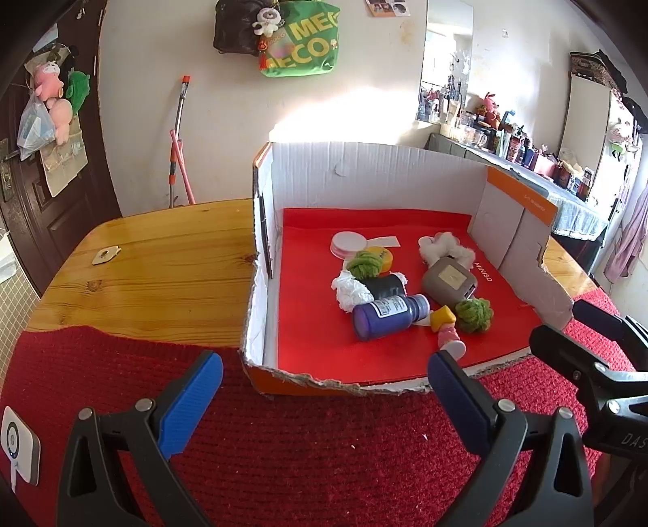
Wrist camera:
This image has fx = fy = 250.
The white lid at pixel (347, 244) or the red knitted mat at pixel (324, 446), farther from camera?
=> The white lid.
please estimate depth for the white fluffy toy at pixel (446, 249)
=> 9.7 inches.
What depth would a depth sensor at the camera report for the purple bottle at pixel (385, 316)?
=> 6.4 inches.
Checking: how far is the black cylinder at pixel (385, 286) from my camera right now?
=> 7.8 inches.
Tell me the distance from the camera to the wooden table at pixel (162, 276).
=> 9.2 inches.
